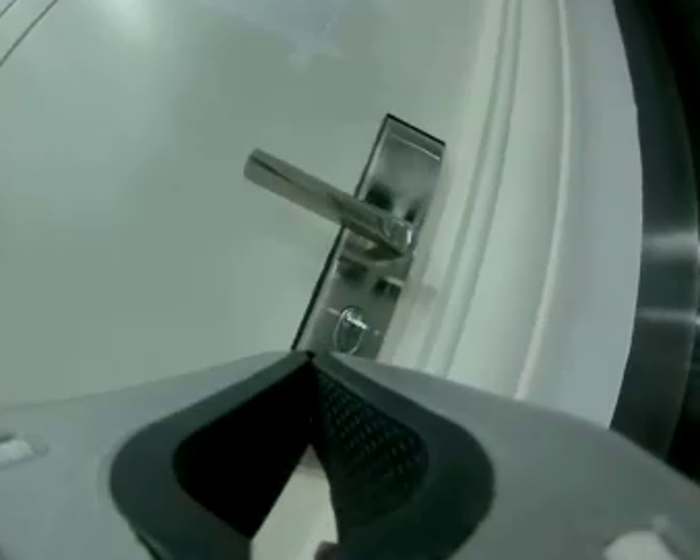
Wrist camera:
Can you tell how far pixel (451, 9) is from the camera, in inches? 12.3 in
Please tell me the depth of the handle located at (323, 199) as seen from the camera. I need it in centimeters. 20.0 cm
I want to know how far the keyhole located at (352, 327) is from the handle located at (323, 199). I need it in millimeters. 114 mm
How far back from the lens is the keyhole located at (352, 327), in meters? 0.265 m
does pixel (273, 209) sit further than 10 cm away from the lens yes
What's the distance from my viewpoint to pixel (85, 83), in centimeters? 20.1 cm
